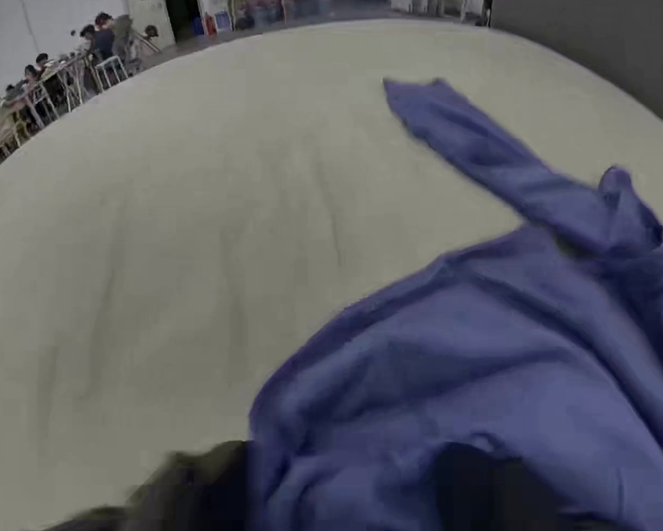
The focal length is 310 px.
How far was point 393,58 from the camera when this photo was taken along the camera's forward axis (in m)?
0.490

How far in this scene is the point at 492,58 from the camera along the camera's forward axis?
0.490 metres

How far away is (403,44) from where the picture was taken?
0.508 metres

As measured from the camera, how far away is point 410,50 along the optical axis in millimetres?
500
